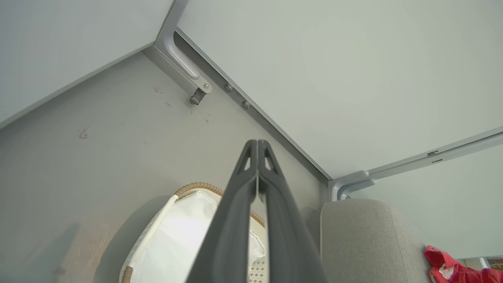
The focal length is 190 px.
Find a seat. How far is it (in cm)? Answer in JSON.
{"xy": [365, 239], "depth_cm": 51.6}
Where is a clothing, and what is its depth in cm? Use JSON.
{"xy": [456, 271], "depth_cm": 43.6}
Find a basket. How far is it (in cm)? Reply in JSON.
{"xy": [196, 186], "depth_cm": 36.3}
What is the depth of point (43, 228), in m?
0.30
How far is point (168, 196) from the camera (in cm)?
46.4
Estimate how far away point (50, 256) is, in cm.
29.4
